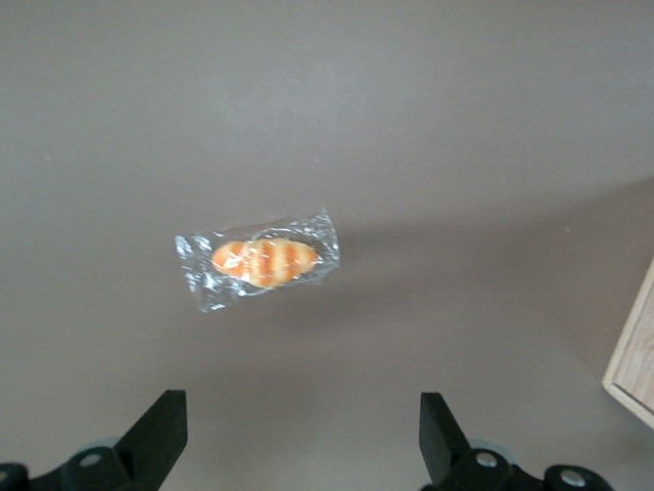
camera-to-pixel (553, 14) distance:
0.475 meters
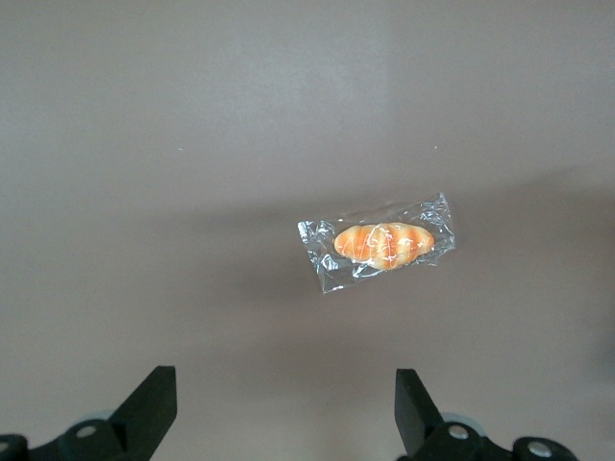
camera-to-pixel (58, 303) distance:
0.524 meters
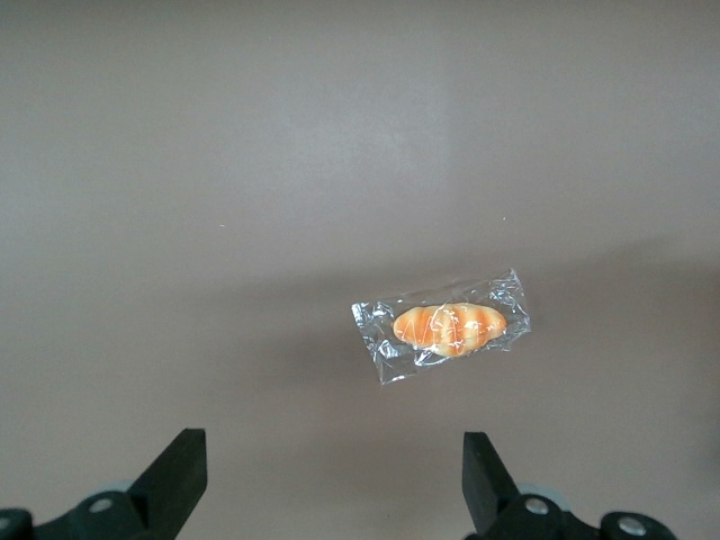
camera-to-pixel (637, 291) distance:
0.538 meters
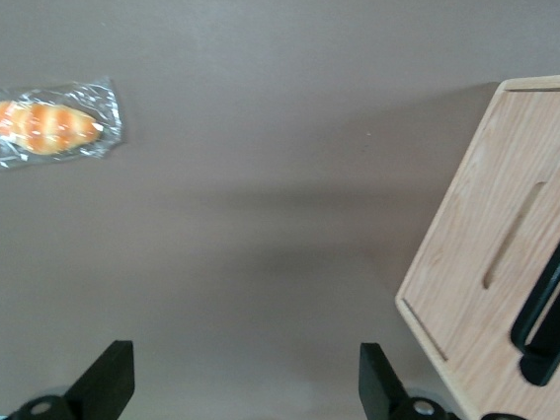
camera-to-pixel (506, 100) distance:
0.471 meters
